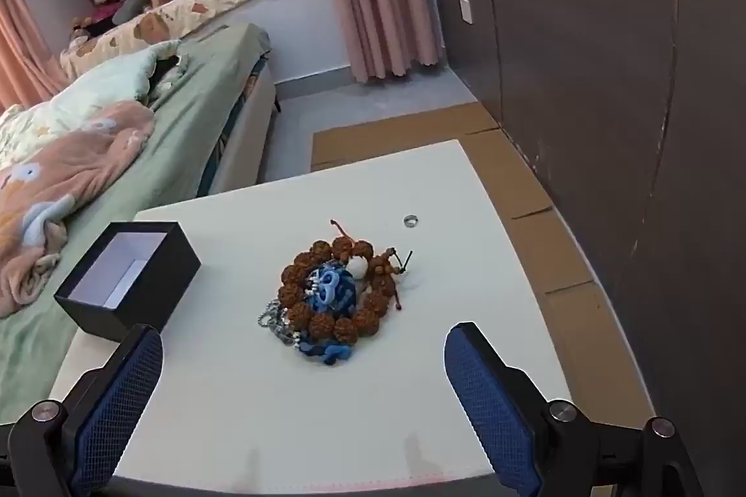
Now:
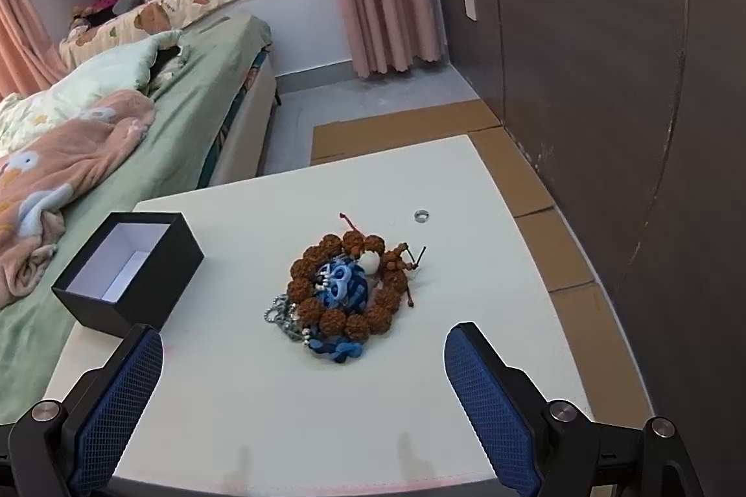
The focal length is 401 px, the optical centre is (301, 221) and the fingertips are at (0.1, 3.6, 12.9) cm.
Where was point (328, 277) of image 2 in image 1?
[317, 282]
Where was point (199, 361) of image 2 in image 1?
[199, 365]
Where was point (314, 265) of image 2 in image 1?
[303, 271]
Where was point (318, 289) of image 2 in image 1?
[307, 294]
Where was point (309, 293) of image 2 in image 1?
[299, 298]
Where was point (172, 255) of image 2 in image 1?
[169, 263]
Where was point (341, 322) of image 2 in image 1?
[329, 325]
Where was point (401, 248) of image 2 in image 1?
[389, 253]
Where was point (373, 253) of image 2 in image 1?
[361, 258]
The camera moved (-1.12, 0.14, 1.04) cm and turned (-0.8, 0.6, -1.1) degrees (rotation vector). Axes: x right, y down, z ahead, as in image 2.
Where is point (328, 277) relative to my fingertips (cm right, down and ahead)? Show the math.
Same point in image 1: (317, 282)
Lens distortion: small
With the camera's turn undone = (317, 282) rotated by (0.8, -0.6, 1.1) degrees = (312, 277)
Disparity in x = 312 - 328 = -16 px
Pixels from centre = 312 - 301 = 11 px
Depth = (focal length × move right - pixels from centre × move ahead) / disparity = (401 × (-1.12) - 11 × 1.04) / (-16) = (-449.12 - 11.44) / (-16) = -460.56 / (-16) = 28.8 cm
Right of the camera = (x - centre x) × depth / focal length = (328 - 301) × 28.8 / 401 = 1.9 cm
Down from the camera = (y - centre y) × depth / focal length = (277 - 221) × 28.8 / 401 = 4.0 cm
From the fingertips = (right, down, depth) - fingertips = (1.9, 4.0, 28.8) - (0.1, 3.6, 12.9) = (1.8, 0.4, 15.9) cm
Between the fingers? no
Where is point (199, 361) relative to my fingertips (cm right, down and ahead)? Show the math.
Same point in image 1: (199, 365)
Lens distortion: too large to triangulate
Depth by eye ≈ 29.9 cm
Right of the camera ≈ -8.1 cm
Down from the camera ≈ 11.2 cm
From the fingertips = (right, down, depth) - fingertips = (-8.1, 11.2, 29.9) - (0.1, 3.6, 12.9) = (-8.2, 7.6, 17.0) cm
Between the fingers? no
